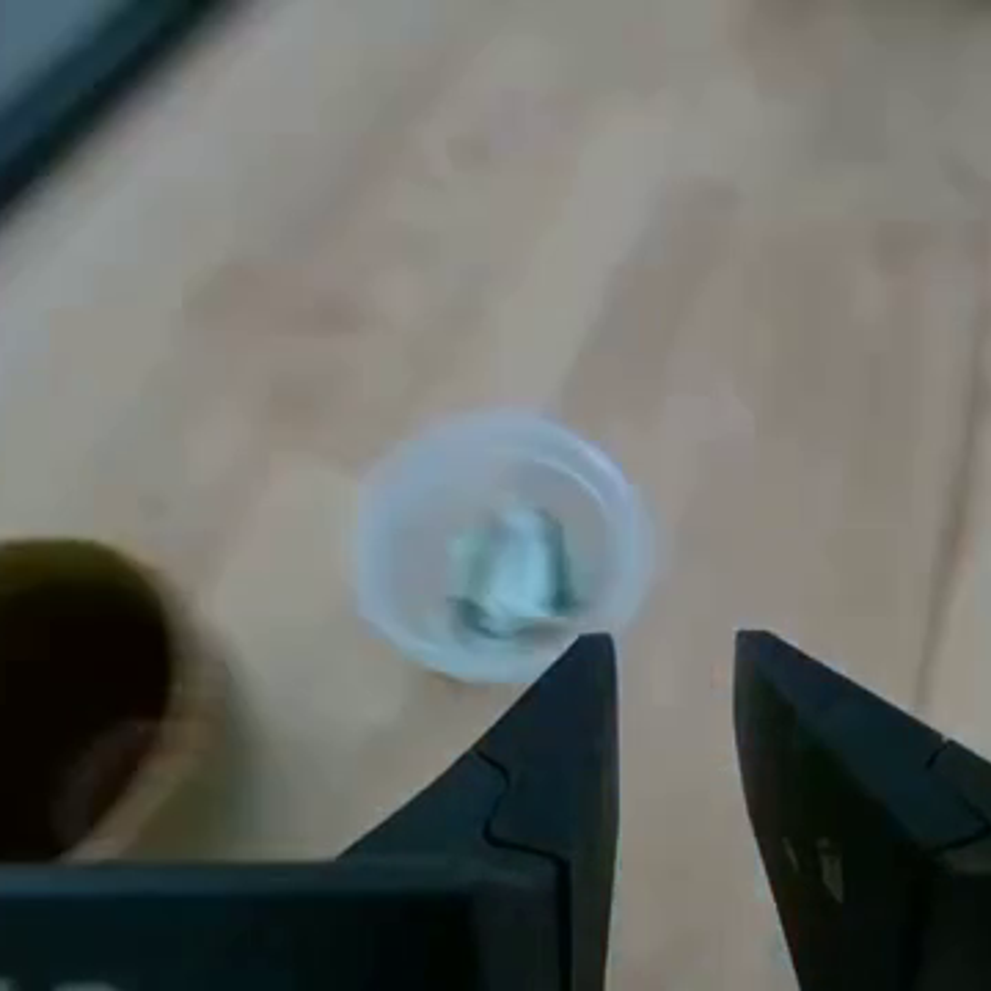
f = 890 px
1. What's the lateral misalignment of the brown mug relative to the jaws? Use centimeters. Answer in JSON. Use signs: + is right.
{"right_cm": -19.1}
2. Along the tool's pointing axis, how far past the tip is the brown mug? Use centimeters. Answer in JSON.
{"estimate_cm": 14.2}
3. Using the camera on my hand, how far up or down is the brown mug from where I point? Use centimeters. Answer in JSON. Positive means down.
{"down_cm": 10.1}
